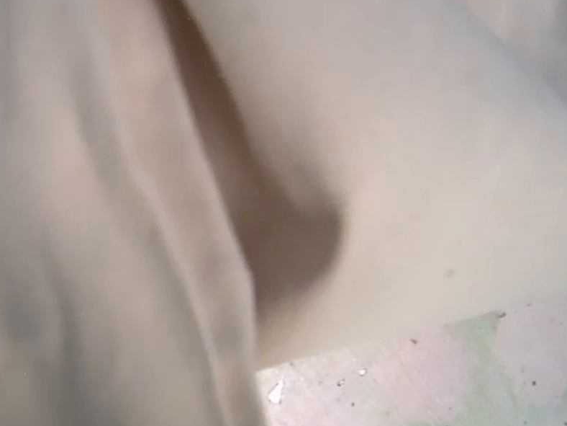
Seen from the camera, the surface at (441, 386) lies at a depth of 19 centimetres.
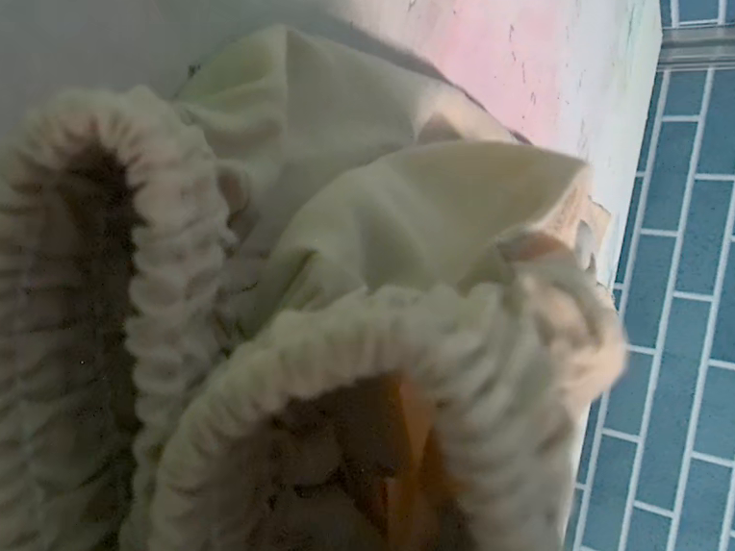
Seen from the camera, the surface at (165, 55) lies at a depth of 12 centimetres.
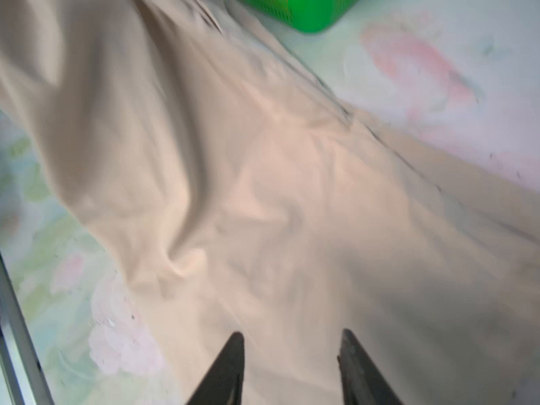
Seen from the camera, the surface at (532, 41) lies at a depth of 26 centimetres.
